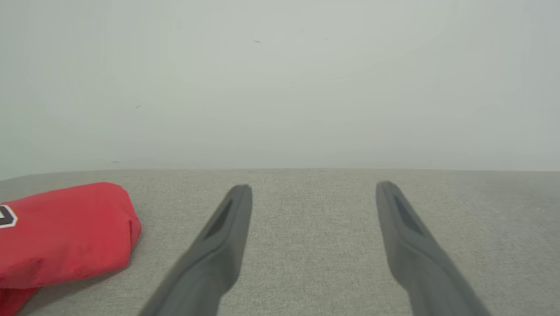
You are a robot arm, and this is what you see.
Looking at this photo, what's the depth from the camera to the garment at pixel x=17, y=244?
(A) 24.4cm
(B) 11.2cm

(A) 24.4cm

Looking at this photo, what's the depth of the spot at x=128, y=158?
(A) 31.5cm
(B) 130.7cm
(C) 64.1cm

(C) 64.1cm

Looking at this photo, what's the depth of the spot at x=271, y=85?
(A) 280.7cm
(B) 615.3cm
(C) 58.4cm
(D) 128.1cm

(C) 58.4cm

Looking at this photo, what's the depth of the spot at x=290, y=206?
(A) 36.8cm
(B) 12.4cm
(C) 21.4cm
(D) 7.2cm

(A) 36.8cm

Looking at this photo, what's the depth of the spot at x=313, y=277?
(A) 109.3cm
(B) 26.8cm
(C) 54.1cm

(B) 26.8cm

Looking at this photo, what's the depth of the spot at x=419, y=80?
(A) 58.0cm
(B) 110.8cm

(A) 58.0cm

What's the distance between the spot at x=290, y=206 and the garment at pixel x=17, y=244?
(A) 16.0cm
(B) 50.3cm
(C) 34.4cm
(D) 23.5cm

(D) 23.5cm

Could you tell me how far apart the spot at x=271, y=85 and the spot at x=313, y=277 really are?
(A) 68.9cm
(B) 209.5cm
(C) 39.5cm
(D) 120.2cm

(C) 39.5cm

